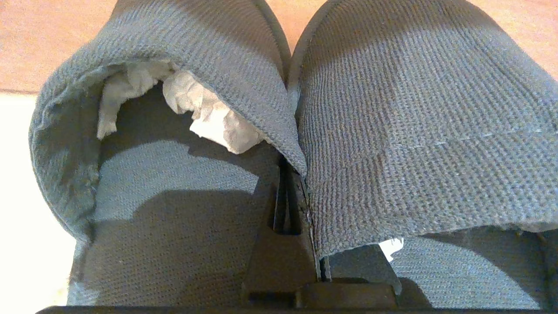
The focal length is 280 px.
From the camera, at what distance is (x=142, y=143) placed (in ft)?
0.414

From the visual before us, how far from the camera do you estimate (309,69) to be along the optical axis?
0.430ft

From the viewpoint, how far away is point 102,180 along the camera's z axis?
0.120 m

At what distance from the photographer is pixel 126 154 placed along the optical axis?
124 mm

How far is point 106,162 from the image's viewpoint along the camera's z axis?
0.403 ft

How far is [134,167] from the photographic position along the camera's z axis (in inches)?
4.80

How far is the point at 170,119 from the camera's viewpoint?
13.0cm

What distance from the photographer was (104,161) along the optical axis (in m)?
0.123

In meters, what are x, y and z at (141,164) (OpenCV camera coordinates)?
(-0.060, 0.003, 0.123)

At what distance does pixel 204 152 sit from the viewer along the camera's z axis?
12.5 cm
